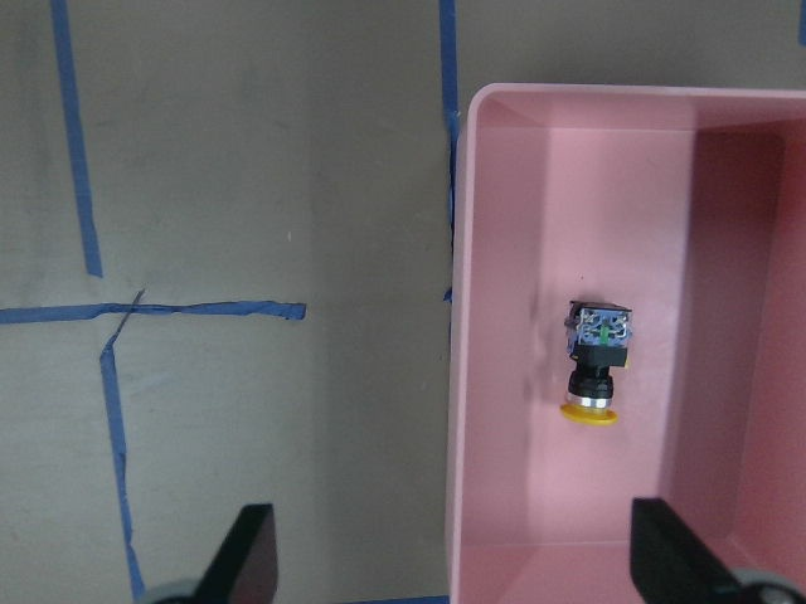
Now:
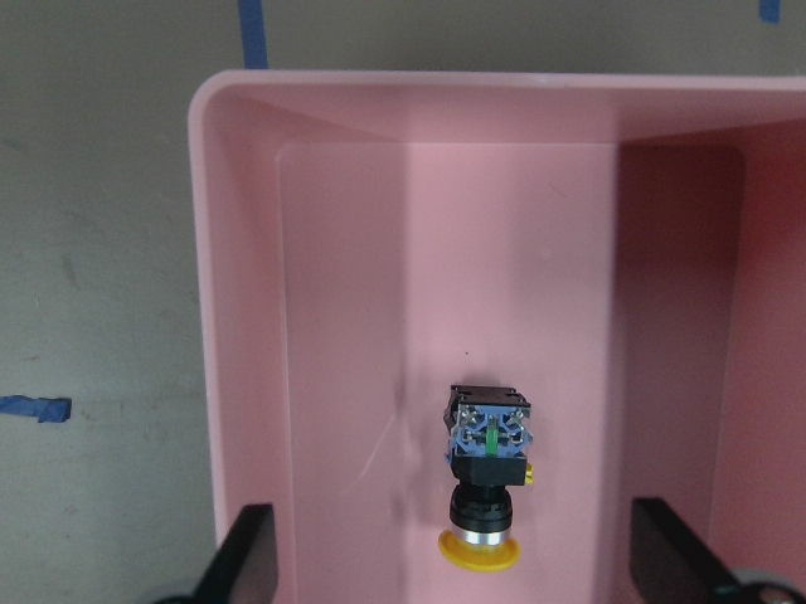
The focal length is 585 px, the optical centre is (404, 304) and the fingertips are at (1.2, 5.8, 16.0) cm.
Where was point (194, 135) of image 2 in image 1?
[472, 125]
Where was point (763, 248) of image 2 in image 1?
[795, 208]
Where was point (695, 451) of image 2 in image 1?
[741, 354]
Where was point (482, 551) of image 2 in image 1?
[592, 412]
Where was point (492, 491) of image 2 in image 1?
[602, 371]
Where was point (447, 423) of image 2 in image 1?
[569, 326]
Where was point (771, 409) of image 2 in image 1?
[797, 321]
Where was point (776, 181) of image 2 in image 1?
[804, 161]
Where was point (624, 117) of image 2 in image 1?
[701, 112]
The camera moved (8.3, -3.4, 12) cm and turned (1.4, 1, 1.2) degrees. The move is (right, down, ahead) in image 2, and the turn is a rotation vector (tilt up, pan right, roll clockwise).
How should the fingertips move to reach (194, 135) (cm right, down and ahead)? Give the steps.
Same point in image 1: (472, 125)
Lens distortion: small
Without the rotation = (472, 125) rotated by (-1.4, -1, -1.2) degrees = (458, 140)
Disparity in x = 458 - 194 = 264 px
Pixels from centre = 458 - 404 = 54 px
Depth = (focal length · move right - pixels from centre · move ahead) / disparity = (585 · 8.3 - 54 · 12) / 264 = (4855.5 - 648) / 264 = 4207.5 / 264 = 15.9 cm
Right of the camera = (x - centre x) · depth / focal length = (194 - 404) · 15.9 / 585 = -5.7 cm
Down from the camera = (y - centre y) · depth / focal length = (135 - 304) · 15.9 / 585 = -4.6 cm
From the fingertips = (right, down, depth) - fingertips = (-5.7, -4.6, 15.9) - (1.2, 5.8, 16.0) = (-6.9, -10.4, -0.1) cm
Would the fingertips close on that exact spot? no
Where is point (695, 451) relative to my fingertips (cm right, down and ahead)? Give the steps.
Same point in image 1: (741, 354)
Lens distortion: small
Without the rotation = (741, 354) rotated by (-1.4, -1, -1.2) degrees = (729, 361)
Disparity in y = 361 - 451 = -90 px
Pixels from centre = 361 - 304 = 57 px
Depth = (focal length · move down - pixels from centre · move ahead) / disparity = (585 · (-3.4) - 57 · 12) / (-90) = (-1989 - 684) / (-90) = -2673 / (-90) = 29.7 cm
Right of the camera = (x - centre x) · depth / focal length = (695 - 404) · 29.7 / 585 = 14.8 cm
Down from the camera = (y - centre y) · depth / focal length = (451 - 304) · 29.7 / 585 = 7.5 cm
From the fingertips = (right, down, depth) - fingertips = (14.8, 7.5, 29.7) - (1.2, 5.8, 16.0) = (13.6, 1.7, 13.7) cm
Would the fingertips close on that exact spot? no
